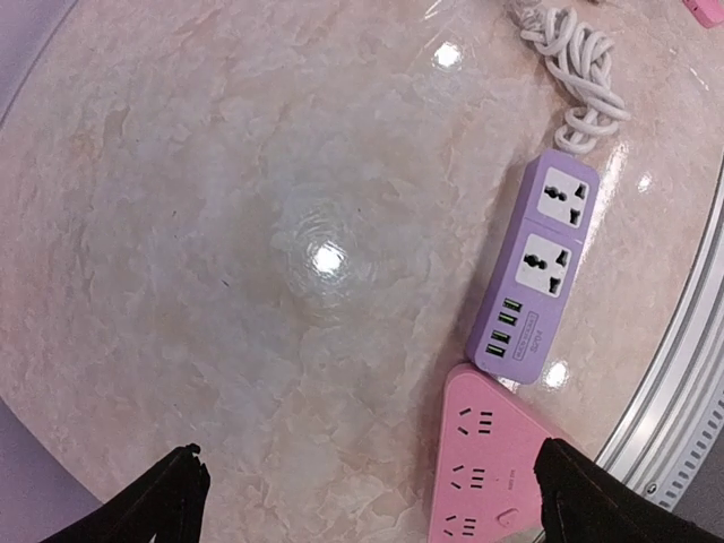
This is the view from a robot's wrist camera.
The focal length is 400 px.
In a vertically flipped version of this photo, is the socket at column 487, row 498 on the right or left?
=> Right
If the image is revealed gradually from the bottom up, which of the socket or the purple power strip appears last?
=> The purple power strip
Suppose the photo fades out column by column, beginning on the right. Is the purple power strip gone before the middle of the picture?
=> Yes
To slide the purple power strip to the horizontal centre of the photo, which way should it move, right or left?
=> Left
